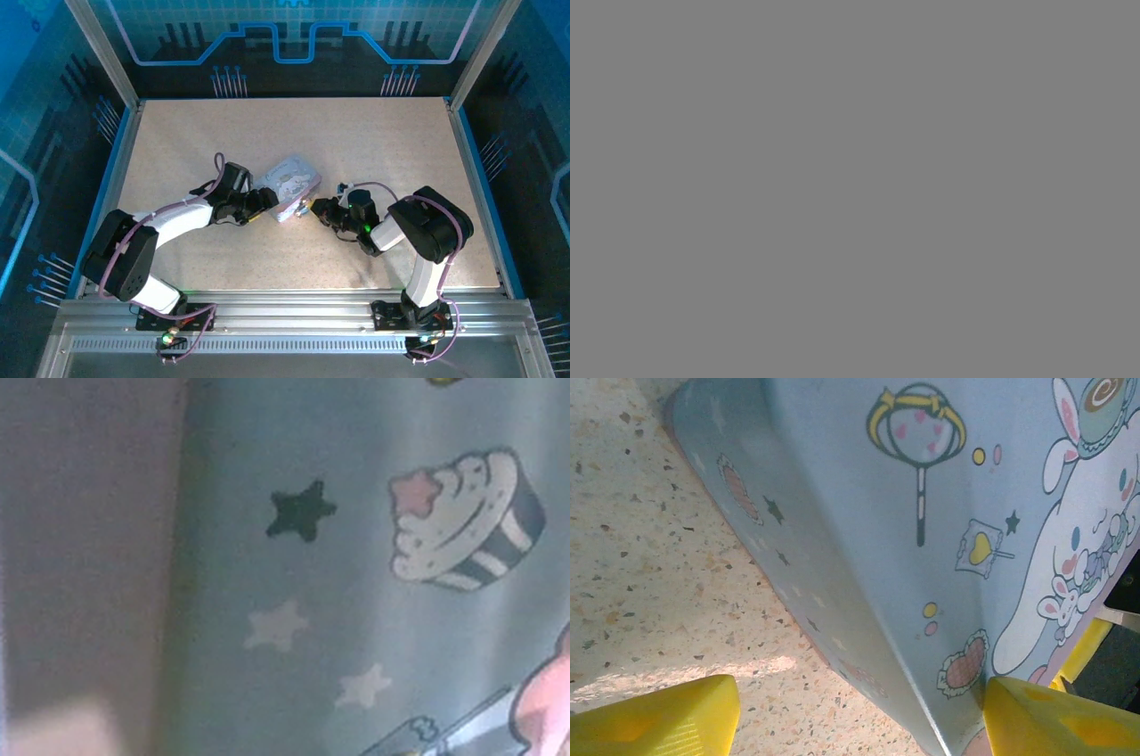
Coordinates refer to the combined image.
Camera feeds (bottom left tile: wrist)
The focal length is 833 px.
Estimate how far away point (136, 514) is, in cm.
7.0
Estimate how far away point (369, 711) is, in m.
0.098
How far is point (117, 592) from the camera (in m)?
0.074
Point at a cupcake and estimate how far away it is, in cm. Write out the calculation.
Location: (467, 525)
Edge pixels: (393, 549), (536, 501)
Apparent size = sqrt((536 - 393)^2 + (549 - 501)^2) = 151 px
Physical size: about 1.6 cm
Depth = focal length * physical size / apparent size = 833 * 1.6 / 151 = 8.8 cm
